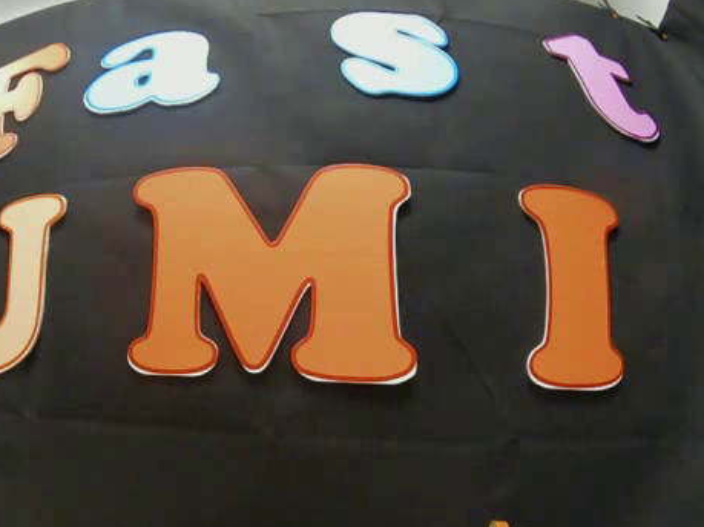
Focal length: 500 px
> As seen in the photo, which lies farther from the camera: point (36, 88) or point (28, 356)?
point (36, 88)
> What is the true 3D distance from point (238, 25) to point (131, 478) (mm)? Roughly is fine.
857 millimeters
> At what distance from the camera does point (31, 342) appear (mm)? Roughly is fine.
531 millimeters
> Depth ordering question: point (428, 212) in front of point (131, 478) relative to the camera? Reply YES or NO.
NO
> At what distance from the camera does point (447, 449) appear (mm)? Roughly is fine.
514 millimeters
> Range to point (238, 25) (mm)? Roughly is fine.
795 millimeters
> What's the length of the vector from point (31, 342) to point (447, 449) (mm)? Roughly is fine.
543 millimeters
